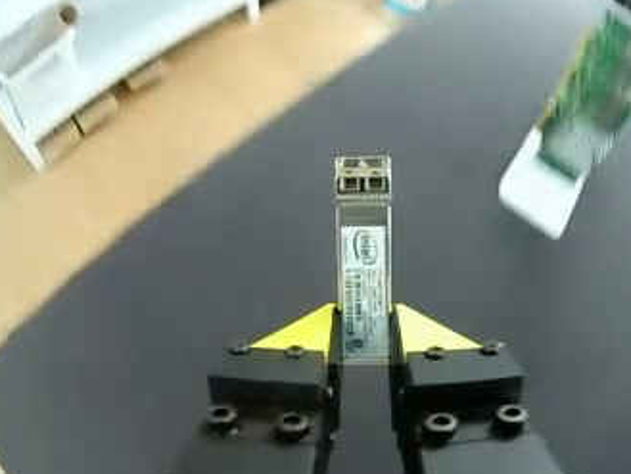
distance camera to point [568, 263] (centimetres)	33.8
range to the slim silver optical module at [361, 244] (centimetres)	10.3
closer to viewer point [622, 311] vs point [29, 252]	point [622, 311]
